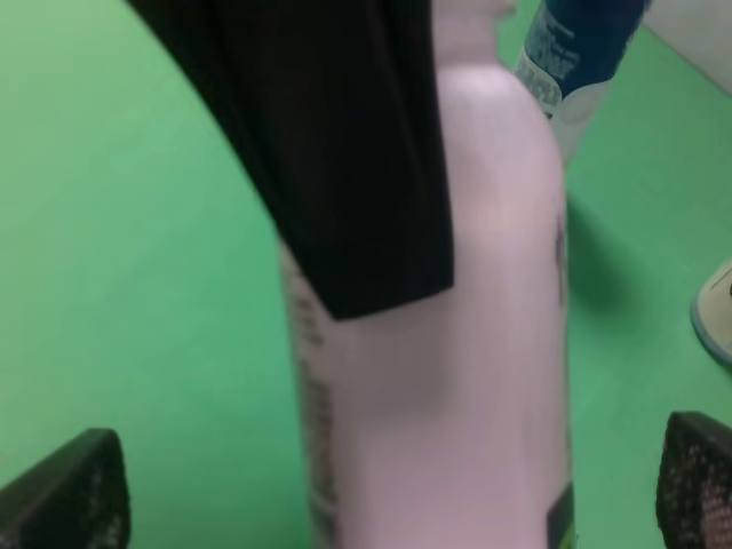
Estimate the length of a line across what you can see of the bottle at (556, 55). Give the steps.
Actual span ≈ 4.2 cm
Opposite edges: (526, 41), (608, 81)
Span in pixels = sqrt((608 - 526)^2 + (81 - 41)^2) = 91 px
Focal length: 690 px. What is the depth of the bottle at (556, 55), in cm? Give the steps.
Depth = focal length * actual span / span in pixels = 690 * 4.2 / 91 = 31.8 cm
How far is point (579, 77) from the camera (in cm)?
30.9
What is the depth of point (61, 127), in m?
0.408
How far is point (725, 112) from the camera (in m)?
0.486
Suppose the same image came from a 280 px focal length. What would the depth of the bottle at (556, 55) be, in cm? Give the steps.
Depth = focal length * actual span / span in pixels = 280 * 4.2 / 91 = 12.9 cm
